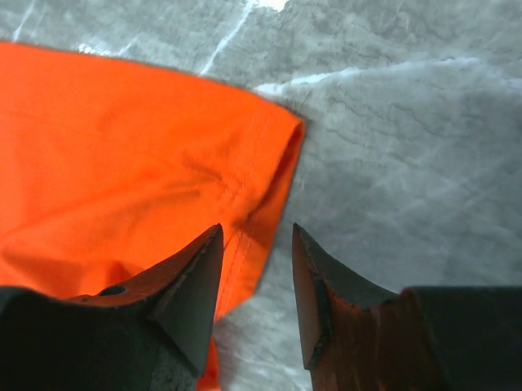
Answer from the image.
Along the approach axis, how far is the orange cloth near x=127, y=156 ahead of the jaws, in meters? 0.034 meters
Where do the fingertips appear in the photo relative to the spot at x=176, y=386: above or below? above
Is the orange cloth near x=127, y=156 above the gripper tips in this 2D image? yes
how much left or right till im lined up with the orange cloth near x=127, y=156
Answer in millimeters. 65 millimeters left
